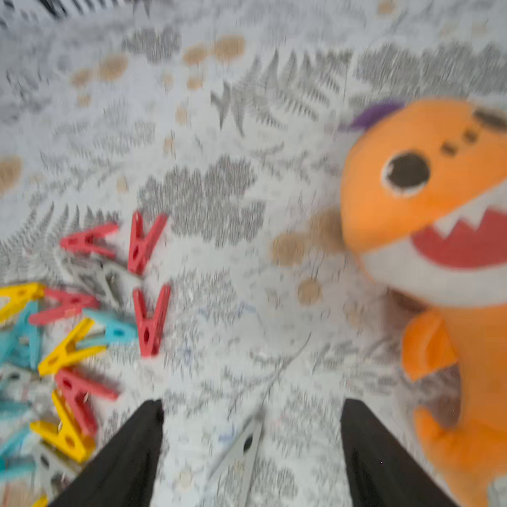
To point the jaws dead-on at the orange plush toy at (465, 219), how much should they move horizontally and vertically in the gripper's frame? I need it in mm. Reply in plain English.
In the gripper's own frame, pointing the fingers straight at the orange plush toy at (465, 219) calls for a shift of 104 mm to the right and 39 mm up.
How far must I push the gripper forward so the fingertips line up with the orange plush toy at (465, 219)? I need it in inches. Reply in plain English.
Measured along the approach axis, the fingertips are short of the orange plush toy at (465, 219) by 2.8 in.
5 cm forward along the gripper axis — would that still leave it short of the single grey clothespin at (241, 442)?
yes
